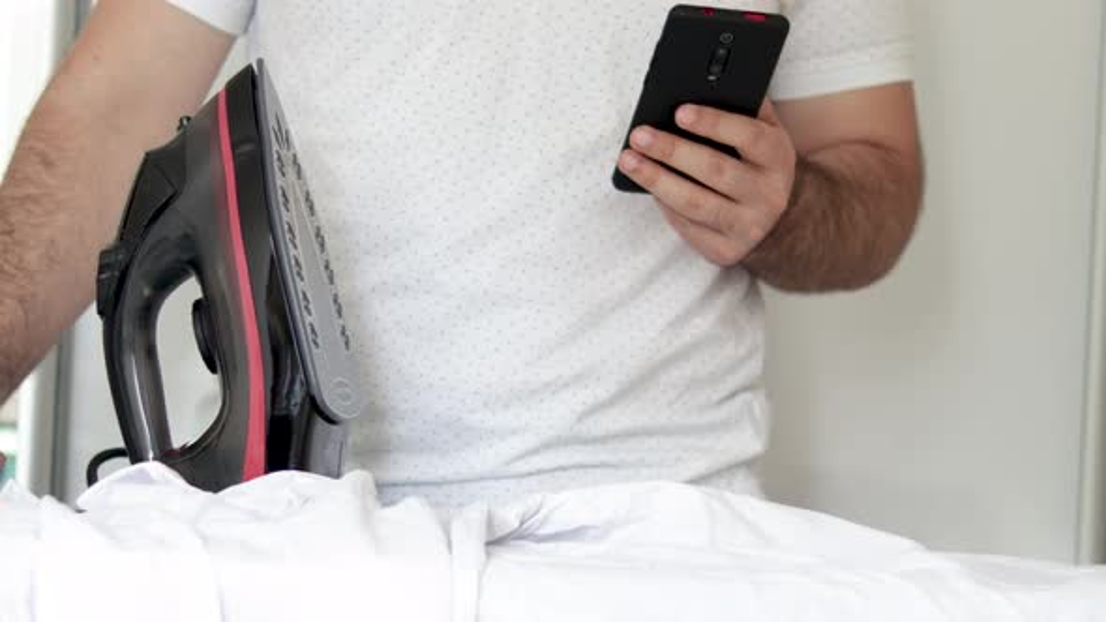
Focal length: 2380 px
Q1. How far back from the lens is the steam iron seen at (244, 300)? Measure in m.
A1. 1.55 meters

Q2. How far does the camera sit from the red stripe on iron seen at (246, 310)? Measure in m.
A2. 1.55 meters

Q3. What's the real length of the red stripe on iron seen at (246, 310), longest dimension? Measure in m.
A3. 0.25 meters

